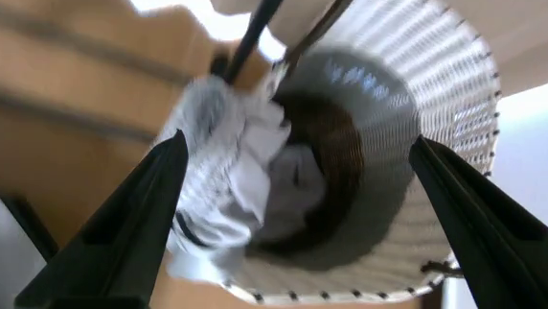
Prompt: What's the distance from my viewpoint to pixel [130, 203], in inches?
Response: 4.6 inches

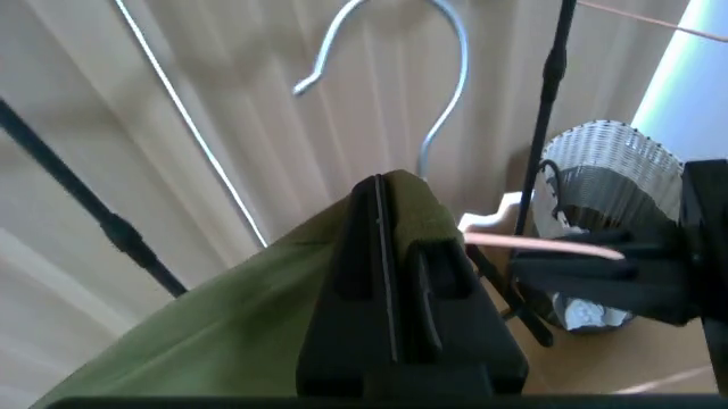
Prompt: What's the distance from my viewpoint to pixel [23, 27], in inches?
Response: 19.2 inches

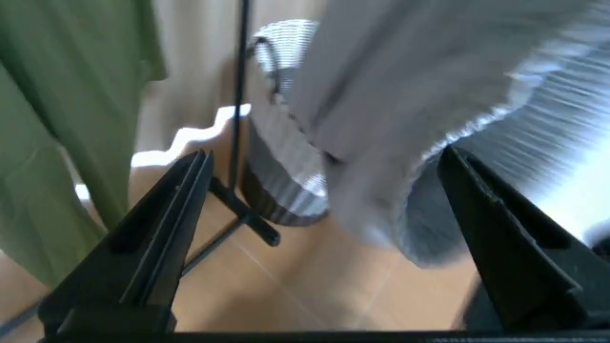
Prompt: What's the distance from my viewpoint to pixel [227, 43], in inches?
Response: 32.2 inches

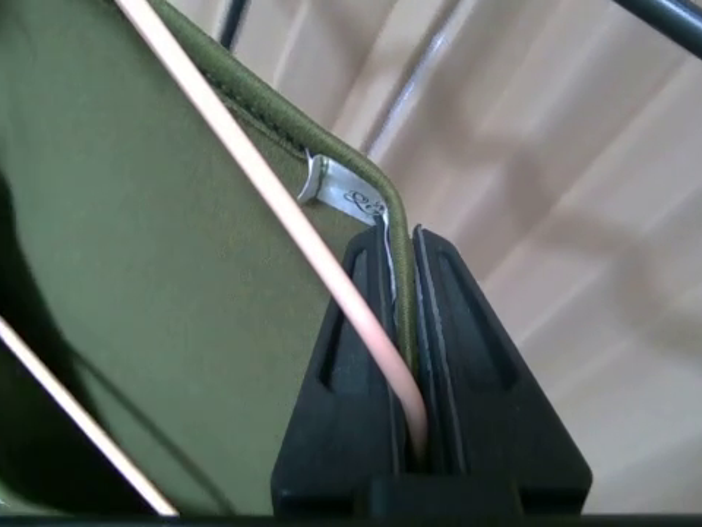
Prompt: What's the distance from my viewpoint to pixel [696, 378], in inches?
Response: 23.0 inches

